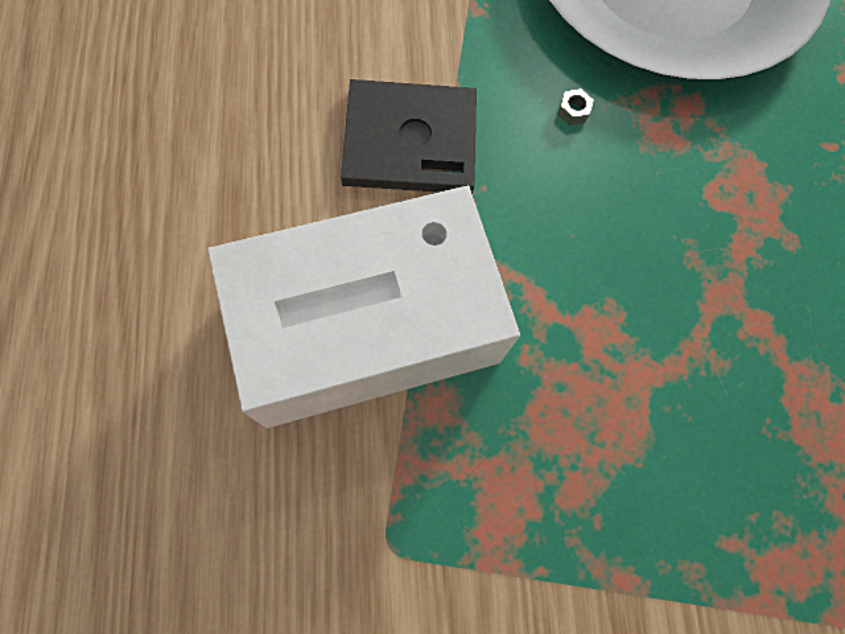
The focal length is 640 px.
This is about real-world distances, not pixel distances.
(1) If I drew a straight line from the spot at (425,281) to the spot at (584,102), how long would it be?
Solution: 192 millimetres
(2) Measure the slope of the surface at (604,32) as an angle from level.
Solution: 23°
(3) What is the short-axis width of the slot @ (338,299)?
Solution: 15 millimetres
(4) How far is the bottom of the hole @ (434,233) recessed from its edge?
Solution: 15 millimetres
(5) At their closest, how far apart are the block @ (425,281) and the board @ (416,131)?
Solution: 28 millimetres
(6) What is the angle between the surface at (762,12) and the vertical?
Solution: 70°
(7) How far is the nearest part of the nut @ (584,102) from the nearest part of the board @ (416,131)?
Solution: 56 millimetres
